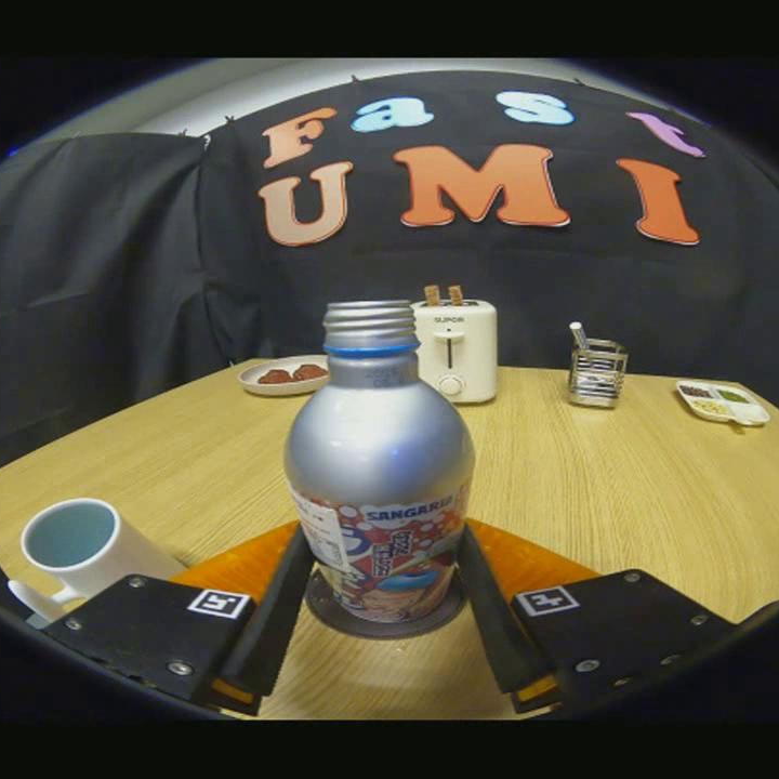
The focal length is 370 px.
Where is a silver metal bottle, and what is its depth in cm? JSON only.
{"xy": [378, 454], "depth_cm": 8.0}
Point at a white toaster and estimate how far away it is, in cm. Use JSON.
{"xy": [456, 348], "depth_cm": 42.1}
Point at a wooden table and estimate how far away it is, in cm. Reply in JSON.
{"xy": [646, 487], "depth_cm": 22.1}
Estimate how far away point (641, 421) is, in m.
0.344
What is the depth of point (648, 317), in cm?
54.2
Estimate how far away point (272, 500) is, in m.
0.258
